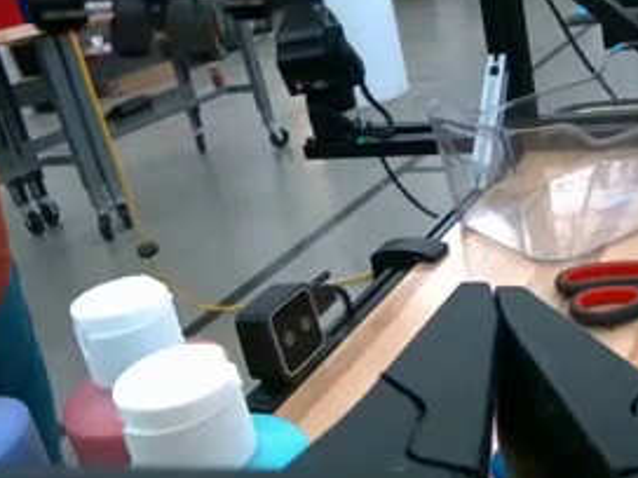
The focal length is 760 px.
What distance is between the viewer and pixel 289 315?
47.8 centimetres

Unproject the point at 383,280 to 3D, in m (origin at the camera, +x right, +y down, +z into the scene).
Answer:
(0.052, 0.031, 0.596)

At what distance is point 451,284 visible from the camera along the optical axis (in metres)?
0.563

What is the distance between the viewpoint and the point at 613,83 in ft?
2.413

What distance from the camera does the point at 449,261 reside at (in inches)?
23.57

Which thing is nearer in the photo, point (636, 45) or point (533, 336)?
point (533, 336)

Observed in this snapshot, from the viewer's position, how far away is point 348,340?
1.712ft

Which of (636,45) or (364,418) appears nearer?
(364,418)

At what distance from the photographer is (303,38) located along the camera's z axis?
846mm

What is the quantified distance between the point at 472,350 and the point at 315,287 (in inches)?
16.76

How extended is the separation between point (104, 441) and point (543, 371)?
0.558 ft

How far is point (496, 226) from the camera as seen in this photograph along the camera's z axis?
612 millimetres

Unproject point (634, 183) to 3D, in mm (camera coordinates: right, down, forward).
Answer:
(240, -41, 553)

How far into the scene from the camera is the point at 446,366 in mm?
77

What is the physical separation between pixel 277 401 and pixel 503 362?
395 millimetres

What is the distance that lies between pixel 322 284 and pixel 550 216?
17.2 centimetres

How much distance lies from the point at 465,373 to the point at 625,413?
1.6 cm

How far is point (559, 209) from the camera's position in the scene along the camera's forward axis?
542 millimetres

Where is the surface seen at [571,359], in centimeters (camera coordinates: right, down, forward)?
(2.6, 1.3, 7.7)

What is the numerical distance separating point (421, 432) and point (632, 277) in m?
0.455
